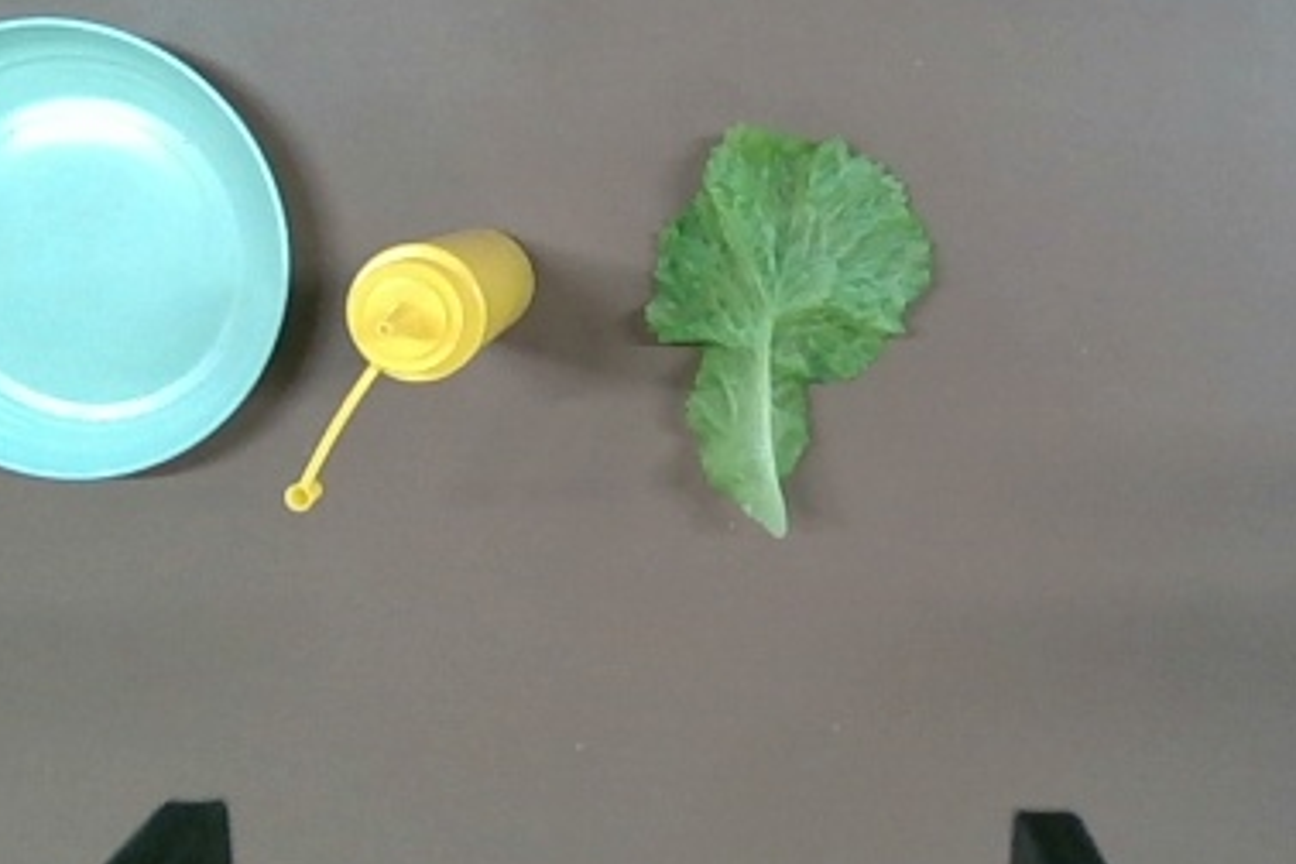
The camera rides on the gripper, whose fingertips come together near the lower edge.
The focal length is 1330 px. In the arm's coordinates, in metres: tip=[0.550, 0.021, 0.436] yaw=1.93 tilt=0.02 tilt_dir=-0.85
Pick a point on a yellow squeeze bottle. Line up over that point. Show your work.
Yellow squeeze bottle: pixel (433, 300)
Spot straight below the gripper: (703, 377)
Gap right in the image ≈ -0.086 m
Gap up in the image ≈ 0.046 m
Image right, in the arm's axes = (cos(yaw), sin(yaw)) = (cos(1.93), sin(1.93)) = (-0.352, 0.936)
Image up, in the arm's axes = (-sin(yaw), cos(yaw)) = (-0.936, -0.352)
Move = gap right × image right + gap up × image up = -0.086 × (-0.352, 0.936) + 0.046 × (-0.936, -0.352) = (-0.013, -0.097) m
Target = tip + move = (0.550, 0.021) + (-0.013, -0.097) = (0.537, -0.076) m
Length of the move = √((-0.013)² + (-0.097)²) = 0.098 m
Lined up before moving (within 0.02 m)? 0.098 ≥ 0.02, so no
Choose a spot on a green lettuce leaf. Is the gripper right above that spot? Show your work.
Green lettuce leaf: pixel (793, 265)
Spot straight below the gripper: (703, 377)
Gap right in the image ≈ 0.040 m
Gap up in the image ≈ 0.049 m
Image right, in the arm's axes = (cos(yaw), sin(yaw)) = (cos(1.93), sin(1.93)) = (-0.352, 0.936)
Image up, in the arm's axes = (-sin(yaw), cos(yaw)) = (-0.936, -0.352)
Move = gap right × image right + gap up × image up = 0.040 × (-0.352, 0.936) + 0.049 × (-0.936, -0.352) = (-0.060, 0.020) m
Target = tip + move = (0.550, 0.021) + (-0.060, 0.020) = (0.490, 0.041) m
Length of the move = √((-0.060)² + 0.020²) = 0.063 m
Lined up (within 0.02 m)? 0.063 ≥ 0.02, so no
